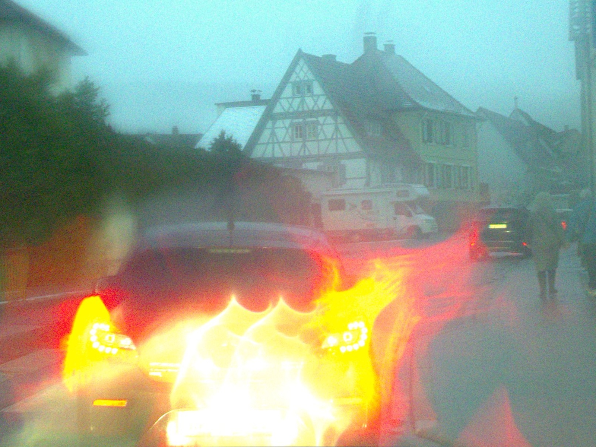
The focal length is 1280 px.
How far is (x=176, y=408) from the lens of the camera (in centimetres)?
619

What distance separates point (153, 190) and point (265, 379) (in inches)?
969

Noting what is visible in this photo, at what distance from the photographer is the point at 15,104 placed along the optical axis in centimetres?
2604

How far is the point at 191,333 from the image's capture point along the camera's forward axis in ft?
20.4

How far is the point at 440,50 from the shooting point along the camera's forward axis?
29.3 ft

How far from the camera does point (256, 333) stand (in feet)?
20.6

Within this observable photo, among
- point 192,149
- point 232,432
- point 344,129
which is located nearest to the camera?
point 232,432

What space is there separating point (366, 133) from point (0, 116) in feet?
157

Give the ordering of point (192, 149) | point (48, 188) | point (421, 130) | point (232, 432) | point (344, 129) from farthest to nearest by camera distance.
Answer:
point (421, 130) → point (344, 129) → point (192, 149) → point (48, 188) → point (232, 432)

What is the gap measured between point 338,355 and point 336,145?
67.3 m

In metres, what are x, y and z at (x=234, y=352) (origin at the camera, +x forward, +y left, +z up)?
(6.24, 0.31, -0.63)

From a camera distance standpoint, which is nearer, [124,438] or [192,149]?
[124,438]

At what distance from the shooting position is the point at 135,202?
1177 inches

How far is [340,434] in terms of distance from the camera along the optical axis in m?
6.26

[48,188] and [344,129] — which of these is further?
[344,129]

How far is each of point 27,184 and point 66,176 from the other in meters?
0.98

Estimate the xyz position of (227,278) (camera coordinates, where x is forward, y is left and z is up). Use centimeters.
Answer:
(639, 35, -28)

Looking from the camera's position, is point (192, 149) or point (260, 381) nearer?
point (260, 381)

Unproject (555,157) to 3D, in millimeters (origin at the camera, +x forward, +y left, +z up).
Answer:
(9044, -1827, 468)

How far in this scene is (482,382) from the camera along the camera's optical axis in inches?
447

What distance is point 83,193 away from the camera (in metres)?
26.5

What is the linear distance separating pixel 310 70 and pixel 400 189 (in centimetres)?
1171

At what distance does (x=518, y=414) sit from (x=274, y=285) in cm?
358
